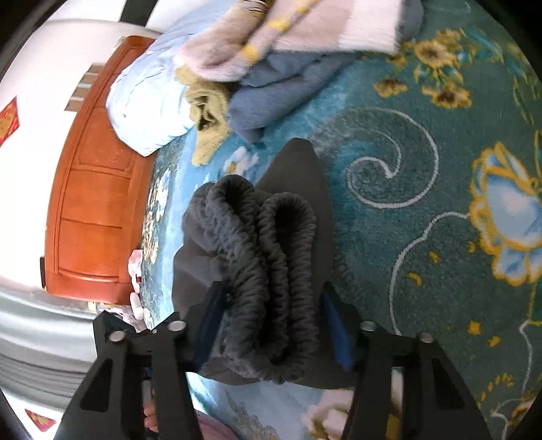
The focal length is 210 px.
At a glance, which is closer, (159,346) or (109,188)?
(159,346)

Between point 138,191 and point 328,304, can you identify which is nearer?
point 328,304

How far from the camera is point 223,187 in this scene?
12.3 centimetres

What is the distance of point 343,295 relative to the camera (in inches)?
5.69

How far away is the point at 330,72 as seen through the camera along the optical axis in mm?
165

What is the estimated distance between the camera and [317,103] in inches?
7.40

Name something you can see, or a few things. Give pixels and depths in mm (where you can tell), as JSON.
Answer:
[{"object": "grey garment", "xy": [267, 270], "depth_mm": 109}, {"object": "orange wooden headboard", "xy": [91, 210]}, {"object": "blue garment", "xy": [280, 88], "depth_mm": 192}, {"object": "pale blue pillow", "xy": [148, 105], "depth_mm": 542}]

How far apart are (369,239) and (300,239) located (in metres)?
0.055

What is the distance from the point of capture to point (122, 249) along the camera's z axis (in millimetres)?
871

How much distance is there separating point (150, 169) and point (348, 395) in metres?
1.169

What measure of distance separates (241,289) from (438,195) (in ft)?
0.441

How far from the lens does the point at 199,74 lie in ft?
0.555

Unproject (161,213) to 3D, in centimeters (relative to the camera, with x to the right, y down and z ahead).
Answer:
(-37.5, -5.8, 63.8)

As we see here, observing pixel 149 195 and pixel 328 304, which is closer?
pixel 328 304

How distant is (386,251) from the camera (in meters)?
0.125

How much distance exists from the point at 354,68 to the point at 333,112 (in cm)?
6.1

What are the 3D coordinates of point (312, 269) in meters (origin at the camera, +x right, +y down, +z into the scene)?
(0.023, 0.023, 0.115)

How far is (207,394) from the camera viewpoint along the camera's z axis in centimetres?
27.4
